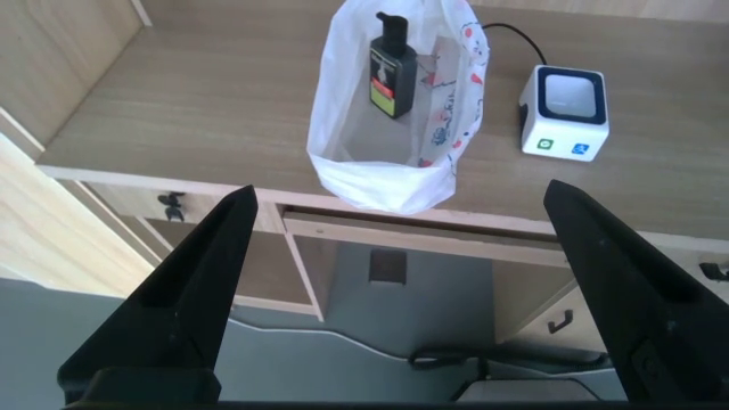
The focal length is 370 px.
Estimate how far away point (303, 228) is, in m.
0.58
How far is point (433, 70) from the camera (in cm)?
57.2
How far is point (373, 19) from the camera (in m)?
0.49
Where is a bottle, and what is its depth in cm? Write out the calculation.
Position in the image: (393, 63)
Endpoints: (370, 64), (416, 64)
Size in the image = 416 − 370 = 46 px
Physical size ≈ 6.2 cm
Distance from the camera = focal length × physical size / size in the image = 370 × 6.2 / 46 = 49.9 cm
